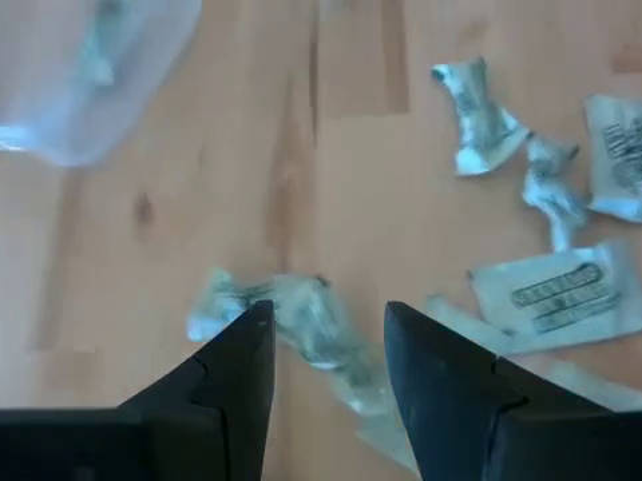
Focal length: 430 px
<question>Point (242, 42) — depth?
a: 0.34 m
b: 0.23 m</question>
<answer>b</answer>
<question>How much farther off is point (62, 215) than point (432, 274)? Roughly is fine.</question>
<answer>0.03 m</answer>
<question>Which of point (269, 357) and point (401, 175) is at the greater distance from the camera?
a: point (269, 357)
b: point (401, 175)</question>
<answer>b</answer>
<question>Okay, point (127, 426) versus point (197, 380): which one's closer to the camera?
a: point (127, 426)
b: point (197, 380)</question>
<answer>a</answer>
